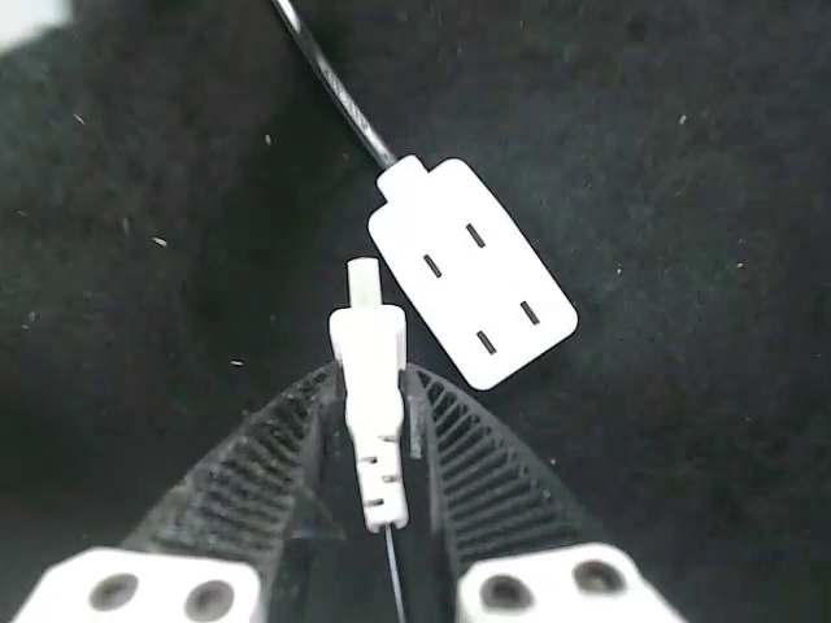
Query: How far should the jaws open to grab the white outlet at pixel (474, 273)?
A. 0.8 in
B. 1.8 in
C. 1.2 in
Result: C
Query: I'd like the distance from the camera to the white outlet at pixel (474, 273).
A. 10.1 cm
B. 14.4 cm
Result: B
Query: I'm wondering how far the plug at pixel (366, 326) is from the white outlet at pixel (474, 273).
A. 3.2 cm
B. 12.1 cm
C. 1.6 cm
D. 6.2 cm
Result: A
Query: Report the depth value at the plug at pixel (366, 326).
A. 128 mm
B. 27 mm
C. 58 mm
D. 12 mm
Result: A
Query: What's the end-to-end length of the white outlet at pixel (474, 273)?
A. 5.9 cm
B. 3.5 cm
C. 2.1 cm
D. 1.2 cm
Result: A
